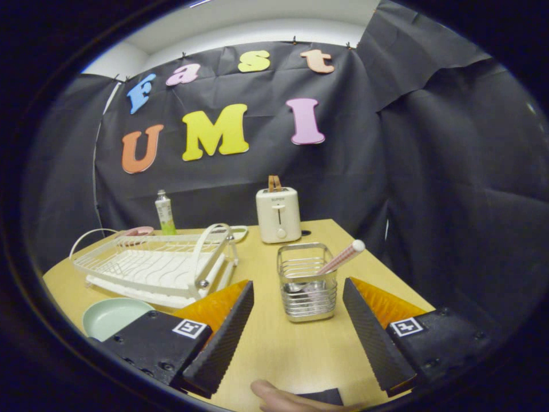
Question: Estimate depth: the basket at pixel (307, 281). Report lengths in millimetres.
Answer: 191 mm from the camera.

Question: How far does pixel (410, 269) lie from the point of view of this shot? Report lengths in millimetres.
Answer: 594 mm or so.

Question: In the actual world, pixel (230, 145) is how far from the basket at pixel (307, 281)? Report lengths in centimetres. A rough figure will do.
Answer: My estimate is 81 cm.

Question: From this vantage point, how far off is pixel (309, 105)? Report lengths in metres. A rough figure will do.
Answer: I'd say 0.79 m.

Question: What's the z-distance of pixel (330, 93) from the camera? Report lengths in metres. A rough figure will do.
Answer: Around 0.77 m.

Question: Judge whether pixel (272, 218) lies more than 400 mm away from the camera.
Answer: Yes.

